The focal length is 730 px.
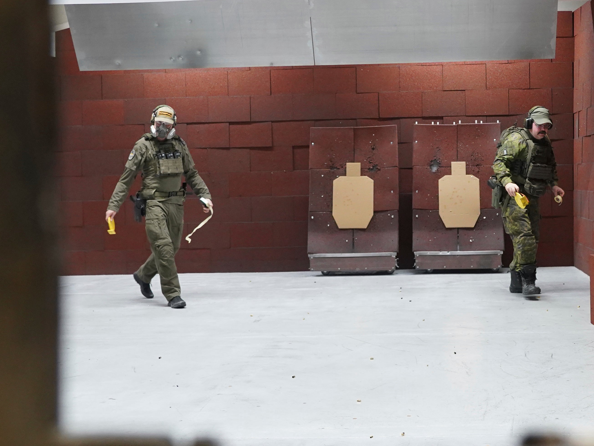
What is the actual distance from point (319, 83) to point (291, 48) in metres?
0.94

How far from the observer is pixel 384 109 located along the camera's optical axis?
8247 mm

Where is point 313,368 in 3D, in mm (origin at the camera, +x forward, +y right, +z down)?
(4068, 96, 793)

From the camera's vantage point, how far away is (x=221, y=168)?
27.9 ft

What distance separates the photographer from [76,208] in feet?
28.5

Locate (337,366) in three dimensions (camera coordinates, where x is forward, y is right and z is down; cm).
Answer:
(409, 23, 79)

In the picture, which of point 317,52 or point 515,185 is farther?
point 317,52

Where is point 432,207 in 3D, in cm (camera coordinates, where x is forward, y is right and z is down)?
(798, 150, -17)

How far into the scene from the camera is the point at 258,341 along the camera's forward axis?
4833mm

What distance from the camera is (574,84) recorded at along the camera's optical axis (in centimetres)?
766

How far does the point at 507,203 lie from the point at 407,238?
218cm

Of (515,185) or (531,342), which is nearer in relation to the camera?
(531,342)

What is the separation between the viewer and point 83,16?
7.77m

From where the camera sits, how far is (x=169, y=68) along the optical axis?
7.82 meters

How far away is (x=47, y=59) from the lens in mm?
665

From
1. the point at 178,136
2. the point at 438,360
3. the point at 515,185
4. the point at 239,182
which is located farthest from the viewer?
the point at 239,182

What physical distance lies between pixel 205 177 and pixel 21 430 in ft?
26.2

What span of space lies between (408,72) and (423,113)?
19.3 inches

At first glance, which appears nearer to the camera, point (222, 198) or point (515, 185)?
point (515, 185)

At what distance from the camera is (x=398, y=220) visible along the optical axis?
815 cm

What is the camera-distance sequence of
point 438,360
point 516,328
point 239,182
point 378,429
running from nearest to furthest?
point 378,429 → point 438,360 → point 516,328 → point 239,182

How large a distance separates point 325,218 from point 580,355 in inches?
176

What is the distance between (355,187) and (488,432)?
535 centimetres
